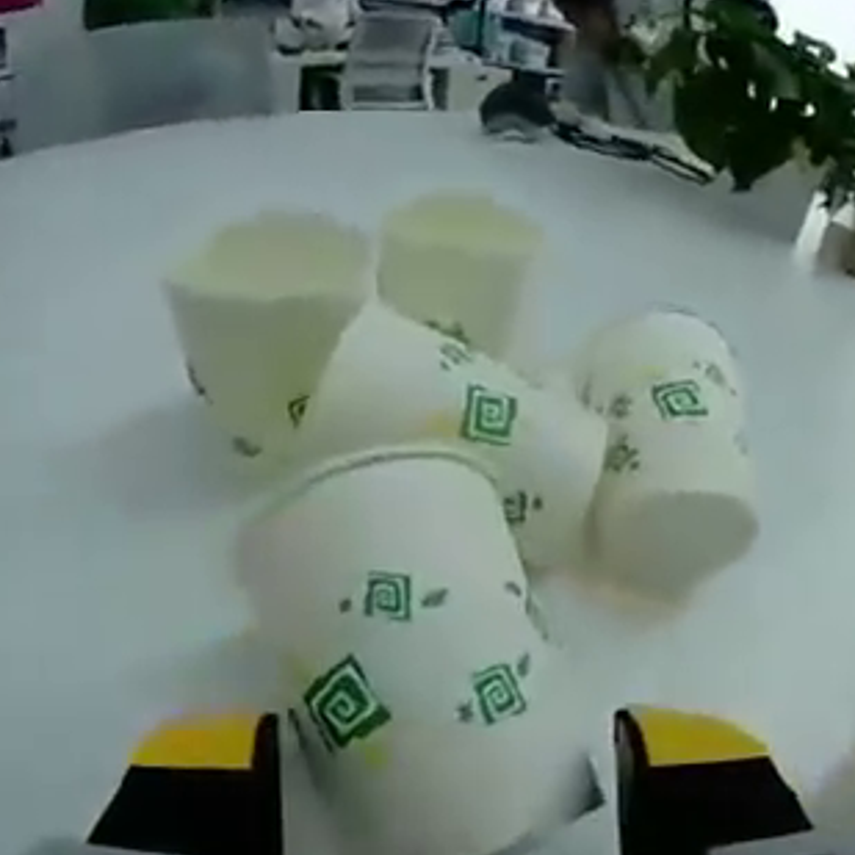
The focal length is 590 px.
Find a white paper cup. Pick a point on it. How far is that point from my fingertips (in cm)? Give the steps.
Where the fingertips would meet: at (432, 667), depth ~ 12.4 cm
White paper cup: at (397, 385), depth ~ 15.9 cm
Forward = object depth - fingertip depth = 15.9 - 12.4 = 3.5 cm
Right of the fingertips ~ -1.0 cm
Down from the fingertips ~ -6.6 cm
Distance = sqrt(forward**2 + right**2 + down**2) = sqrt(3.5**2 + (-1.0)**2 + (-6.6)**2) = 7.5 cm
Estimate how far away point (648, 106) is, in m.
1.234
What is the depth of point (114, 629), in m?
0.155
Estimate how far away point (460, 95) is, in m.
2.681
